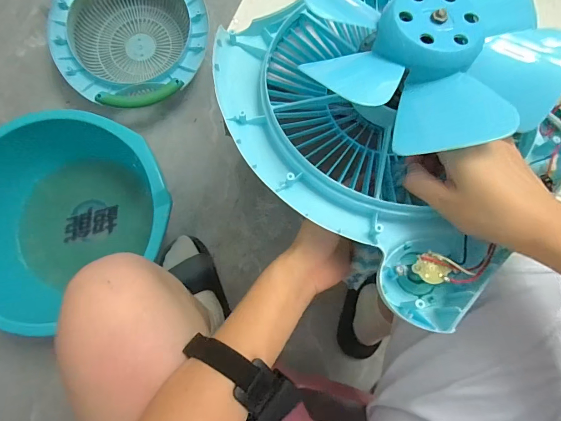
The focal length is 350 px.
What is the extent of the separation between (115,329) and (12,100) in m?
0.90

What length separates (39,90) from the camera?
884mm

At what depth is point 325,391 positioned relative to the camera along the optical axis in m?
0.64

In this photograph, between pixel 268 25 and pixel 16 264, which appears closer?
pixel 268 25

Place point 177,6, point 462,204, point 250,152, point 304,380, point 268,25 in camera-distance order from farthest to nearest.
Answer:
point 177,6, point 304,380, point 268,25, point 250,152, point 462,204

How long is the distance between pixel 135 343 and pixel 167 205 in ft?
1.21

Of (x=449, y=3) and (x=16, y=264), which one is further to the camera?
(x=16, y=264)

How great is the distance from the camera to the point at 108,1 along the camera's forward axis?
831 mm

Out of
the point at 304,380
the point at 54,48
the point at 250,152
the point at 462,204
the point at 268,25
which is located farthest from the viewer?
the point at 54,48

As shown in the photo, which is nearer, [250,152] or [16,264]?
[250,152]

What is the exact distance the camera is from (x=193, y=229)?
81.7 centimetres

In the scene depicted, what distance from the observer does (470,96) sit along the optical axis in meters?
0.29

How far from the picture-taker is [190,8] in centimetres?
78.2

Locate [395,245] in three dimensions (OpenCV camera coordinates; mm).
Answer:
(103, 31, 331)

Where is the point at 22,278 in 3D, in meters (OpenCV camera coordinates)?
(-0.540, 0.142, 0.707)

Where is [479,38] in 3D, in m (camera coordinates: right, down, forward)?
(0.162, -0.141, 0.291)

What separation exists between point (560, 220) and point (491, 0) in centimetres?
19.3

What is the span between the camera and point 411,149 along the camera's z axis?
0.29 metres

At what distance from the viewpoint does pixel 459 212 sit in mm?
291

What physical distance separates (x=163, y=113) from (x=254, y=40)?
518 millimetres

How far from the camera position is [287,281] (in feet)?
1.10

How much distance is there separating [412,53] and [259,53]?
0.574 ft

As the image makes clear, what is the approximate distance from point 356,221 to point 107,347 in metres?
0.24
